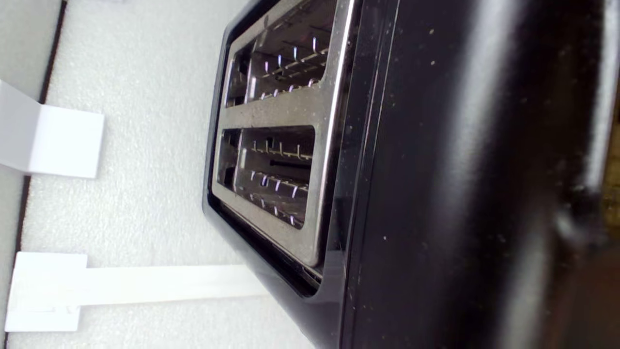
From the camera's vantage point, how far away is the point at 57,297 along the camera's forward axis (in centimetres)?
34.3

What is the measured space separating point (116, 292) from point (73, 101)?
8.12 inches

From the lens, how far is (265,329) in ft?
1.357

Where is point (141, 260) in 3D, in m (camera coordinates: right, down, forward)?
(-0.166, 0.080, 0.381)

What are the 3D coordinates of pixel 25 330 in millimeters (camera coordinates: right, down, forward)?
(-251, 135, 326)

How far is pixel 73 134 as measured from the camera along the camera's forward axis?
37.7cm

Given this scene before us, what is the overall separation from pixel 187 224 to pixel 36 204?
5.66 inches

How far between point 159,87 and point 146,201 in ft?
0.444

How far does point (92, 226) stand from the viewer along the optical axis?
370 millimetres

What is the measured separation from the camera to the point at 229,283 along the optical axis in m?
0.409

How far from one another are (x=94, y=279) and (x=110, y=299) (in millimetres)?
25

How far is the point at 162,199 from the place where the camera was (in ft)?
1.319

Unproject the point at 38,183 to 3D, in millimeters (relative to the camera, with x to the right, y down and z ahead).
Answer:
(-259, 0, 358)

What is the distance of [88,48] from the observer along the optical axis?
1.326 feet

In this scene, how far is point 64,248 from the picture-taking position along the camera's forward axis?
0.356 metres

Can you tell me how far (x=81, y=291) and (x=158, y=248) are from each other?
0.079 m

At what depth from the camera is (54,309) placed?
1.113 feet
